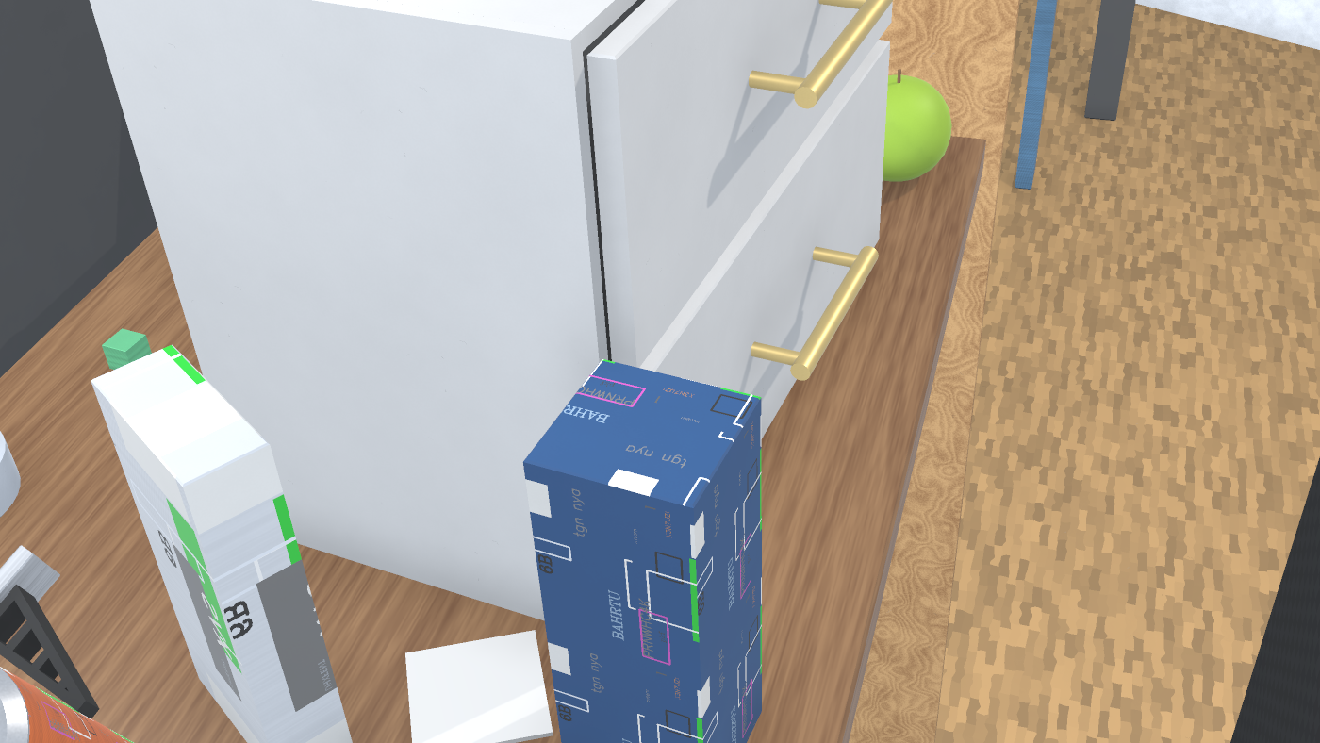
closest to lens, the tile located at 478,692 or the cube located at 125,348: The tile
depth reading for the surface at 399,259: 24.5 in
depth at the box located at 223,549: 22.3 in
